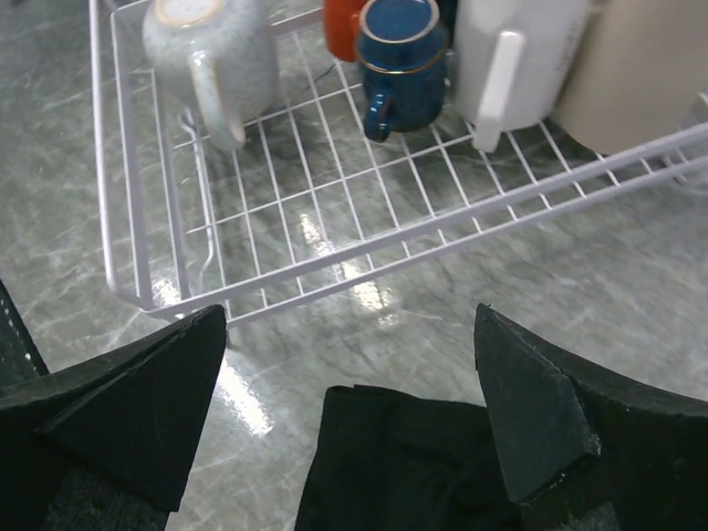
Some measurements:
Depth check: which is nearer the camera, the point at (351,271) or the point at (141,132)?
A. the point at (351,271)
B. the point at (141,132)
A
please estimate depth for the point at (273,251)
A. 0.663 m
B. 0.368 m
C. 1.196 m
B
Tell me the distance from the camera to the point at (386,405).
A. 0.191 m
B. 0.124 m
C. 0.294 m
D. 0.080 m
C
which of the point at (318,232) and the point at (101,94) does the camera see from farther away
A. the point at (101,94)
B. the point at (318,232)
B
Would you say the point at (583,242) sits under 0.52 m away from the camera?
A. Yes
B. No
A
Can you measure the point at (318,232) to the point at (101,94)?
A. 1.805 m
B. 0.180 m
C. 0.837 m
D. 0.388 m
B
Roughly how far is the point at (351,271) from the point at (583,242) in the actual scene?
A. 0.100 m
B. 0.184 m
B
